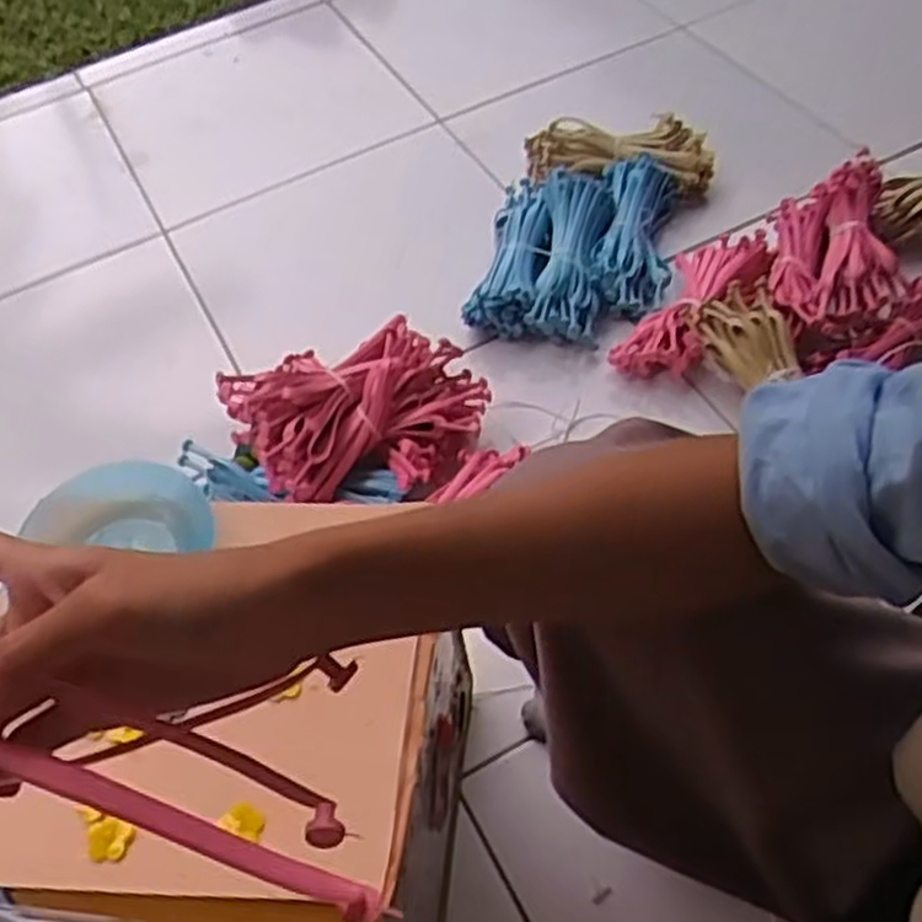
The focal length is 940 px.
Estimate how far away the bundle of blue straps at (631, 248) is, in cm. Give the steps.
Edges: (641, 156), (629, 319)
Real size: about 18.0 cm
Apparent size = sqrt((641 - 629)^2 + (319 - 156)^2) = 163 px
Depth = focal length * real size / apparent size = 940 * 18.0 / 163 = 103.8 cm
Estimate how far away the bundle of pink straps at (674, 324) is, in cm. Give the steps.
Edges: (759, 230), (643, 378)
Real size: about 19.6 cm
Apparent size = sqrt((759 - 643)^2 + (378 - 230)^2) = 188 px
Depth = focal length * real size / apparent size = 940 * 19.6 / 188 = 98.0 cm
